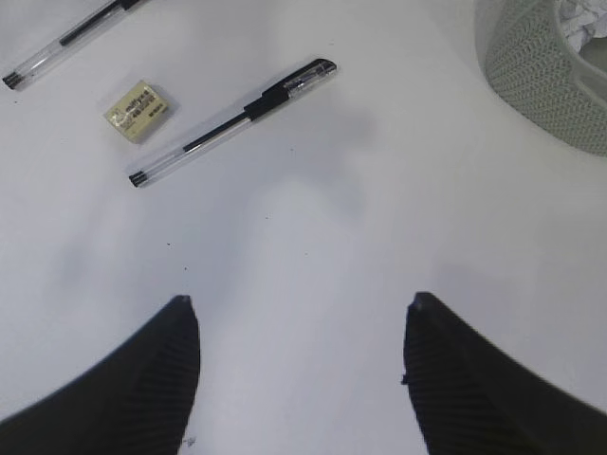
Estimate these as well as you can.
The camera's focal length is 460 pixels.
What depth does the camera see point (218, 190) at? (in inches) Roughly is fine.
around 12 inches
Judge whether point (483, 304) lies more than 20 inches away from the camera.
no
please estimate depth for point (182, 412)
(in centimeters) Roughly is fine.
around 10 centimeters
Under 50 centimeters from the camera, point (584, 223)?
yes
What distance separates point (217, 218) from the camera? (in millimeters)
around 297 millimeters
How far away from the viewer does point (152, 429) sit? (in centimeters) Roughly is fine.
around 8 centimeters
